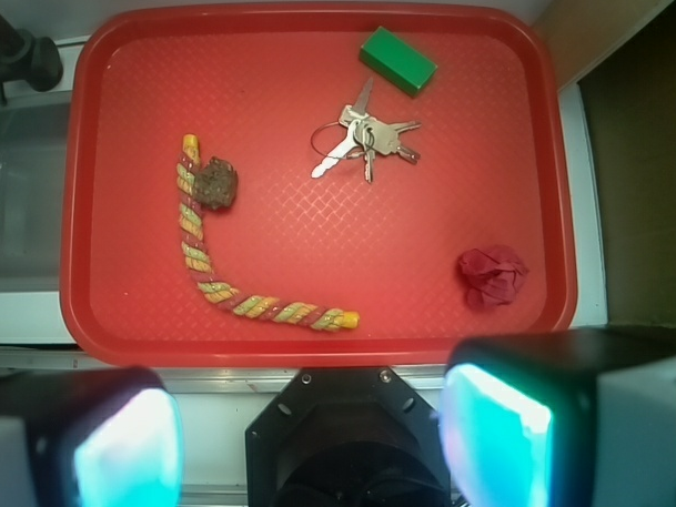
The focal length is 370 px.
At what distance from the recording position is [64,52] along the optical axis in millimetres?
298

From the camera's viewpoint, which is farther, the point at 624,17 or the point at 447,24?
the point at 447,24

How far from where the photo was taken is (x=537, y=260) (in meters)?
0.307

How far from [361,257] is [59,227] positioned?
252 millimetres

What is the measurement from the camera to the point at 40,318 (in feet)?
0.896

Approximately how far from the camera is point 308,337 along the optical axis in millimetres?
284

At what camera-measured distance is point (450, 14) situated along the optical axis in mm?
308

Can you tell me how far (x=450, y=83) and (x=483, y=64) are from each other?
3.7 centimetres

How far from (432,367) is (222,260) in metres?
0.187

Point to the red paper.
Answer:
[491,279]

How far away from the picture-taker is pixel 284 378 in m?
0.283

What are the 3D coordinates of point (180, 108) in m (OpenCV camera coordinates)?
(-0.132, -0.123, 0.298)

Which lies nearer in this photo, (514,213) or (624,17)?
(624,17)

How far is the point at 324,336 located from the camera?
285 millimetres

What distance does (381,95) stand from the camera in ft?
1.024

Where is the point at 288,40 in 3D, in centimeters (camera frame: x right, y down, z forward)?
(-4.2, -18.4, 31.1)

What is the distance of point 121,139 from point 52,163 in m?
0.066
